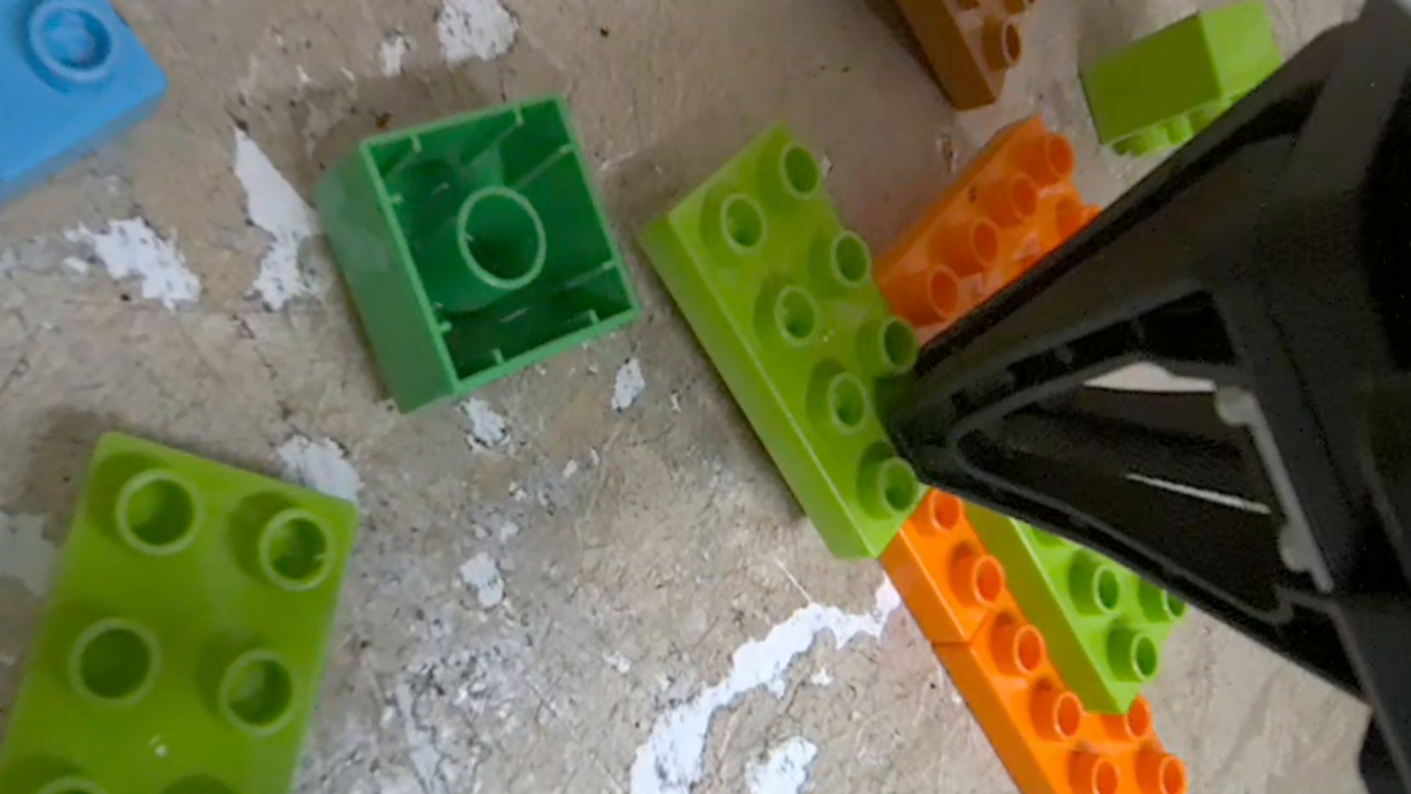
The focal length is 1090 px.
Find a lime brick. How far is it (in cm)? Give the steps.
Pixel: (758, 261)
Endpoints: (713, 177), (912, 506)
Size in pixels = √((912 - 713)² + (506 - 177)²) = 385 px
Physical size ≈ 6.1 cm
Depth = focal length × physical size / size in pixels = 1090 × 6.1 / 385 = 17.3 cm
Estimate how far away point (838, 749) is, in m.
0.195
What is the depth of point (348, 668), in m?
0.147
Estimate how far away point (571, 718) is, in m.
0.165
